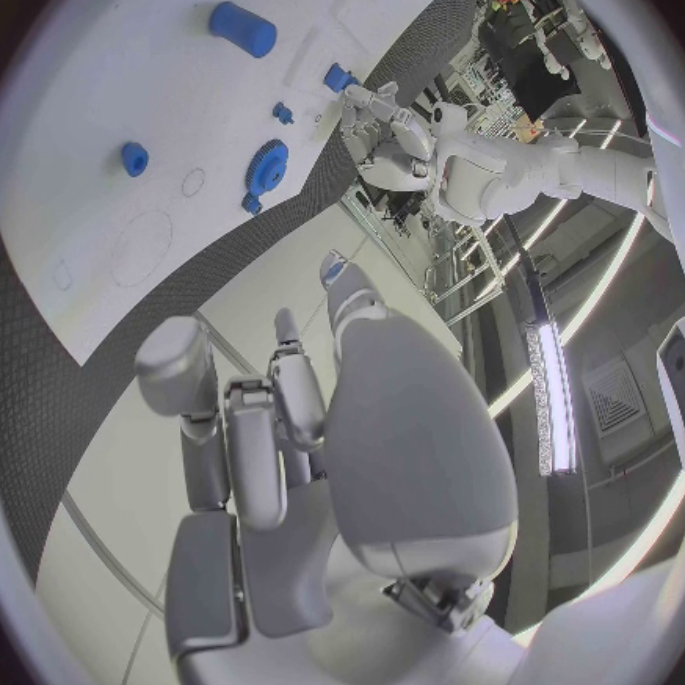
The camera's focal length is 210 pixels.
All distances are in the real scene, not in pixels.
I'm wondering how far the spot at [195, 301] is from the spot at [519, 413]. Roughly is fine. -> 2348 mm
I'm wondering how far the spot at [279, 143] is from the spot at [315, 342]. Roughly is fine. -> 890 mm
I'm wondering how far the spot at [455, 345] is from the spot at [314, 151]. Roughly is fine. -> 1305 mm
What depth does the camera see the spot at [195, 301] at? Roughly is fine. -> 292 mm
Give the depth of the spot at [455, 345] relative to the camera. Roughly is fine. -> 1288 mm
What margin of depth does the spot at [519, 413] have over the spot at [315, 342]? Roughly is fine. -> 468 mm
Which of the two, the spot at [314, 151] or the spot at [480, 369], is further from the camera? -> the spot at [480, 369]
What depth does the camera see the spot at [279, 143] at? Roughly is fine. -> 196 mm
